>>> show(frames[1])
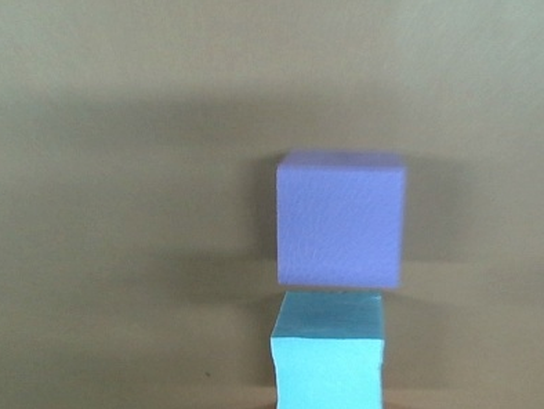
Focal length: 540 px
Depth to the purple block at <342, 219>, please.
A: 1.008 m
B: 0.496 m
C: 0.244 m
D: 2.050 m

C

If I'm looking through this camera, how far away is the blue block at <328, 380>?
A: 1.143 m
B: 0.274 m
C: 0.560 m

B

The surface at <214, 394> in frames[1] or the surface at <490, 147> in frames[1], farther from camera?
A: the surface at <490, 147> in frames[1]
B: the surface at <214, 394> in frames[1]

B

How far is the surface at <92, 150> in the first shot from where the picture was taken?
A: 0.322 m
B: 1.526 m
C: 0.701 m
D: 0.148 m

A

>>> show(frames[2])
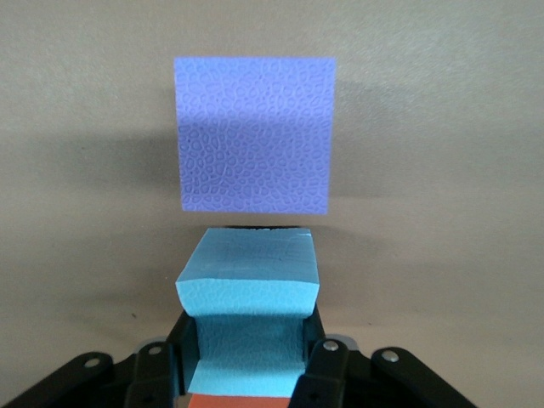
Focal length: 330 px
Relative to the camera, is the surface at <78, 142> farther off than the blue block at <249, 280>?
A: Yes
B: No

A

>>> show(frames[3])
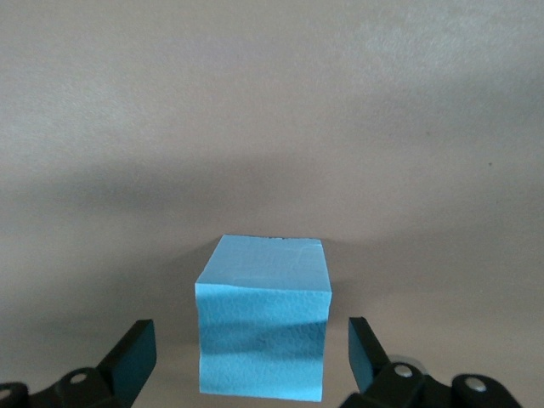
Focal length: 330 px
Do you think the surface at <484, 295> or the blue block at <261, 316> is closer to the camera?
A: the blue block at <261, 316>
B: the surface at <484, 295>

A

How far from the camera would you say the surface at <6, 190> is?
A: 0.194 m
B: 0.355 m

A

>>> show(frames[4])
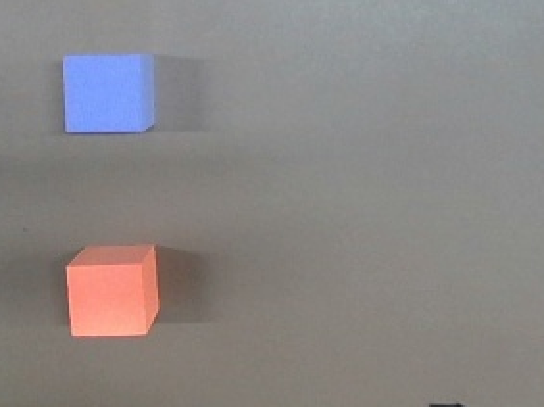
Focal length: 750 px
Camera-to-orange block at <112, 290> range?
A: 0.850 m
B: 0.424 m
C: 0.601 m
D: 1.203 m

C

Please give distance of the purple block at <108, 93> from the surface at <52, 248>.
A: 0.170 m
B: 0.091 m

A

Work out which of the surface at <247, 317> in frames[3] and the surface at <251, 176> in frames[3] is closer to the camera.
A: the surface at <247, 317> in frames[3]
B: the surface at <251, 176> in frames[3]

A

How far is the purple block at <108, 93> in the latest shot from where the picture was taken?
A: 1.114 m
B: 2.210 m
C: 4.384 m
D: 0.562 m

D

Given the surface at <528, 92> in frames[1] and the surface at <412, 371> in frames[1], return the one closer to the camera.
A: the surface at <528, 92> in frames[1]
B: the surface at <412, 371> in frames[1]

A

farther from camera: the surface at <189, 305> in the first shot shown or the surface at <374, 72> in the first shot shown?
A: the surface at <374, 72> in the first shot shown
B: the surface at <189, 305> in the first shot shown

B

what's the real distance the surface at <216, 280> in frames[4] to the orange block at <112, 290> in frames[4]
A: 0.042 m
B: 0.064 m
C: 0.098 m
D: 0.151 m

C

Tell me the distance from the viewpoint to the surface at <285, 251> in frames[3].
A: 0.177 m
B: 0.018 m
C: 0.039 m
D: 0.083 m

A

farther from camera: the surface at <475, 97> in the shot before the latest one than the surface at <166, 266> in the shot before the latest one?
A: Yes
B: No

B

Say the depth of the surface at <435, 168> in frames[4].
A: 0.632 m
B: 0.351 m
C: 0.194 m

A

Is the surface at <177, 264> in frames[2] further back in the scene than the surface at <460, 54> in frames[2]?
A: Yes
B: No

A

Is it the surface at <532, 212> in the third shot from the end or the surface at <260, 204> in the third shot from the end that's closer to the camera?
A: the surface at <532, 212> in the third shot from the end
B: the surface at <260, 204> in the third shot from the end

B

